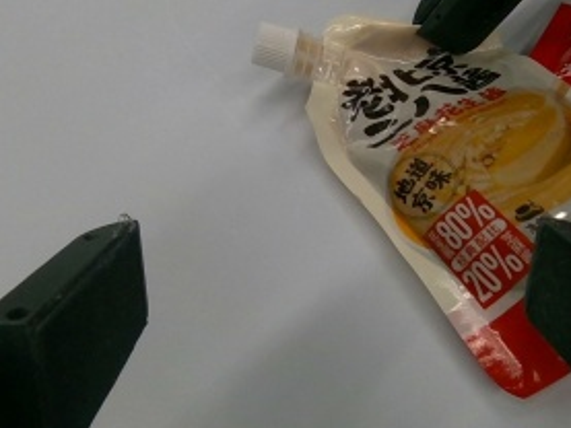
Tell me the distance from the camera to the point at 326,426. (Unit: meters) 0.131 m.
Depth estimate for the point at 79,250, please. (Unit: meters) 0.081 m.
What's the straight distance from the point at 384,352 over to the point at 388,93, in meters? 0.102 m.
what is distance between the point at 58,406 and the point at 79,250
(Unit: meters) 0.028 m.
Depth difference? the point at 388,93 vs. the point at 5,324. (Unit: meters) 0.121 m.
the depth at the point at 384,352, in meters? 0.139 m.
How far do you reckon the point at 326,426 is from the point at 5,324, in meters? 0.099 m.
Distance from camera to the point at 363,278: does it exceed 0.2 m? No.
